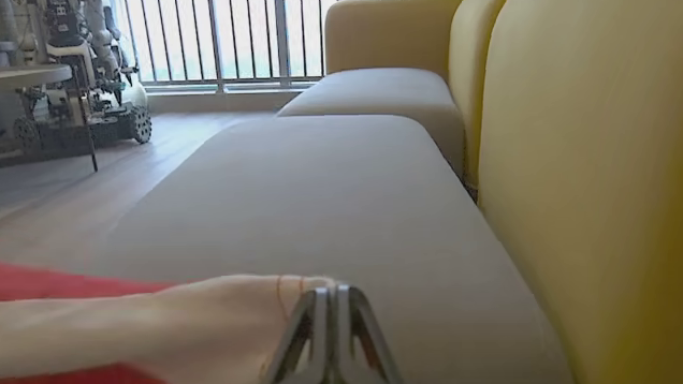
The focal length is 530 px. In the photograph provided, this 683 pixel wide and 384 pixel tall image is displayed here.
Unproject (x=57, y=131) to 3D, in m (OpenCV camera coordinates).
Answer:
(-1.303, -0.278, 2.394)

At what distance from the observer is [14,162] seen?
2.360 meters

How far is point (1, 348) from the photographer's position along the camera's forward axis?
14.5 centimetres

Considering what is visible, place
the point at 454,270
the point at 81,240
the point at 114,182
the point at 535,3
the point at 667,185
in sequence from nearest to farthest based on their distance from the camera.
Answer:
the point at 667,185
the point at 454,270
the point at 535,3
the point at 81,240
the point at 114,182

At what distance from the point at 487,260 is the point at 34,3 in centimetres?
252.5

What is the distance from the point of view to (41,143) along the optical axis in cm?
240.6

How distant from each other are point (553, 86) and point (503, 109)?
0.346 metres

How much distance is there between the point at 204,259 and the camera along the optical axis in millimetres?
604

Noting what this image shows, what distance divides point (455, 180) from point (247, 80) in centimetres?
275.0

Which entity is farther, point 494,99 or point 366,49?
point 366,49

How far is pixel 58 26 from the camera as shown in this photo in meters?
2.361

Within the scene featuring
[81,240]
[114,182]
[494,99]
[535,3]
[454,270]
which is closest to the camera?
[454,270]

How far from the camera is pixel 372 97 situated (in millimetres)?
1595

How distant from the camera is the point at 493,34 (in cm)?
120.3

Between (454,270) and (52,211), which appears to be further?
(52,211)

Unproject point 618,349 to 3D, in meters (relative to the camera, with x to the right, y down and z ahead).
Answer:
(0.211, 0.120, 0.405)

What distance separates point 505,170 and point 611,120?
45.9cm

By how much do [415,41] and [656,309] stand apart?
2.065 meters

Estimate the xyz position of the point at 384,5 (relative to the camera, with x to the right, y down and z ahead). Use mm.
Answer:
(188, -803, 2331)

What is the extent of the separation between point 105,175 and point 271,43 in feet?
5.105

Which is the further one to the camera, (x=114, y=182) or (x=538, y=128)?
(x=114, y=182)

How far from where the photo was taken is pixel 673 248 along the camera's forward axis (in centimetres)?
35.1

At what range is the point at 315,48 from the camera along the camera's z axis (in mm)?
3283
